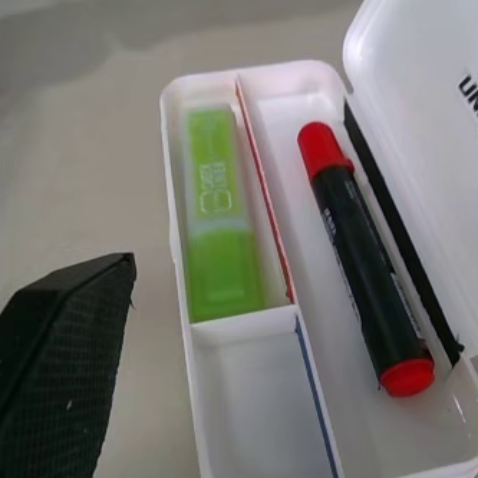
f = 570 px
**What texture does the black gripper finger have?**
It has a fine grid-like texture.

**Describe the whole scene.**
An open white case with divided compartments sits on a plain, pale surface. A green rectangular item lies in one compartment and a black and red marker lies in another, while a third compartment is empty. A black, textured gripper finger shows at the left edge.

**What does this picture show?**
An open white plastic case holds a green item and a black marker with red ends.

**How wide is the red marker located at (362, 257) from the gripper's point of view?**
1.7 centimetres.

